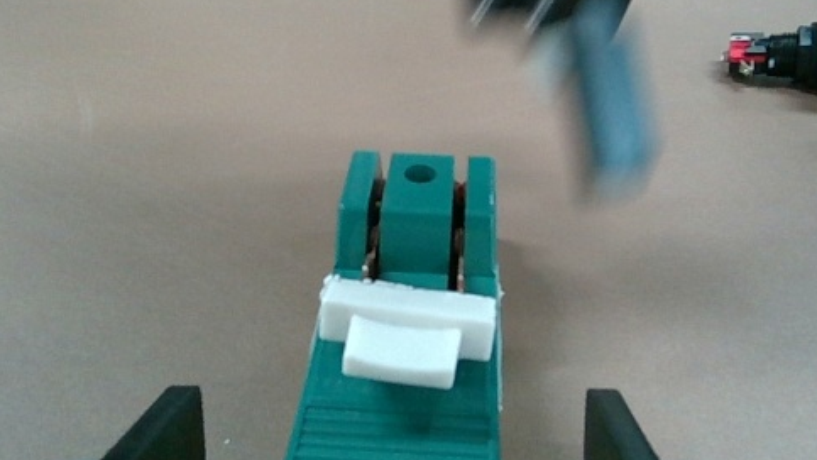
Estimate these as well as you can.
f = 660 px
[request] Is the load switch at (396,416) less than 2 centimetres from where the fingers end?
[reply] no
